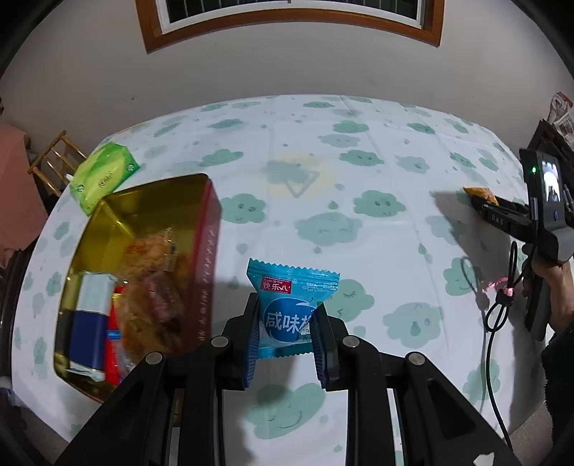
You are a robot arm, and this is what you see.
Q1. Can the camera see the counter right now? Return JSON.
A1. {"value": true}

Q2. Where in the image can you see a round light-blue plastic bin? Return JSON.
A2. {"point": null}

Q3. Give a pixel on a blue snack packet, and its distance along the optical axis in cm. Return JSON.
A3. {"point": [287, 312], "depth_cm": 10}

